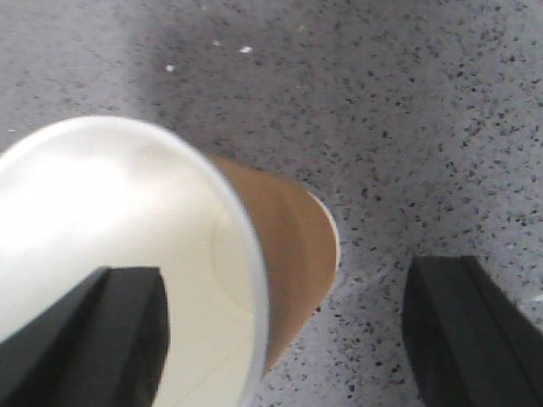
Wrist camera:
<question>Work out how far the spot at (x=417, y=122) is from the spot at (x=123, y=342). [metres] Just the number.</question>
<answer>0.182</answer>
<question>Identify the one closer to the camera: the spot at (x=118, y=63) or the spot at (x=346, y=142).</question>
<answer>spot at (x=346, y=142)</answer>
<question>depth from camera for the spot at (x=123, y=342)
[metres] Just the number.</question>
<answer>0.090</answer>
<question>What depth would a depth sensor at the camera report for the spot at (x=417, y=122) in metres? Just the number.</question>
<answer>0.242</answer>
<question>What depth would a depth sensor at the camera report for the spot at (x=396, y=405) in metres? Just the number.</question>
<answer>0.245</answer>
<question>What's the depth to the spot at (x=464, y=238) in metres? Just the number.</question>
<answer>0.235</answer>
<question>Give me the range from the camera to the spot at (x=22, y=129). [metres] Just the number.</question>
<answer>0.315</answer>
